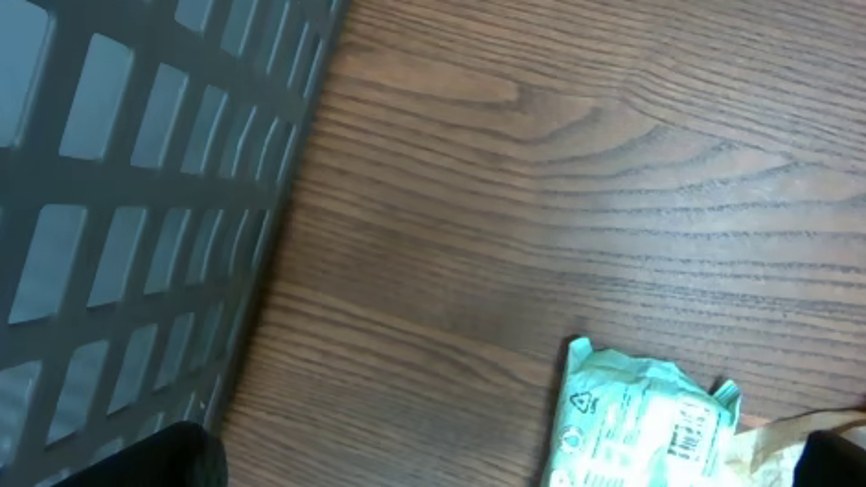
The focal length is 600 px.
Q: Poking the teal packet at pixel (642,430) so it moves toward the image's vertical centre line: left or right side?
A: right
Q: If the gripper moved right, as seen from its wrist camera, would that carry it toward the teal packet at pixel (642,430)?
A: yes
